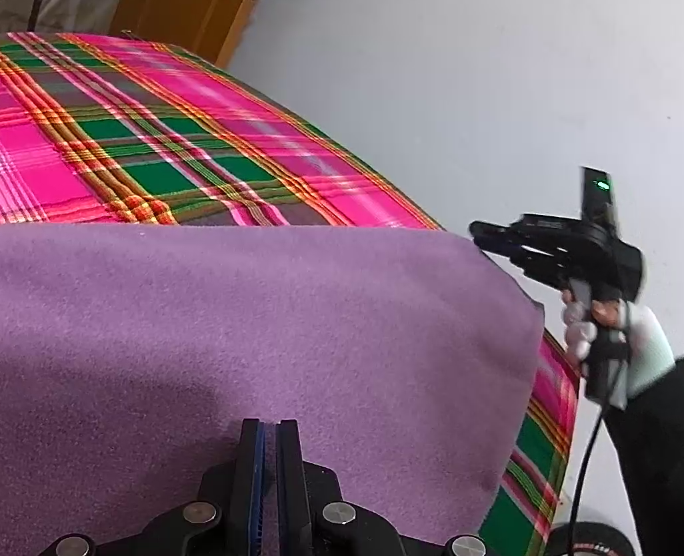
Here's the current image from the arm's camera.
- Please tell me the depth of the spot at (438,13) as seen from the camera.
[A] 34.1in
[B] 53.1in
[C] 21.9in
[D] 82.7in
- [A]
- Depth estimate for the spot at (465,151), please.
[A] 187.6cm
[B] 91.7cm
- [B]
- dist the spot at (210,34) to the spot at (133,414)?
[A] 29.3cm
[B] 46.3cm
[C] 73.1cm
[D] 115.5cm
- [D]
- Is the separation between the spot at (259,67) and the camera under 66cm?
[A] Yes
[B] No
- [B]
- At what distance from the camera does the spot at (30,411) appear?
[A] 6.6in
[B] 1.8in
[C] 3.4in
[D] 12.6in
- [C]
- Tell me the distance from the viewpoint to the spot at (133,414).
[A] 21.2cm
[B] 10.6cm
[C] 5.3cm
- [B]
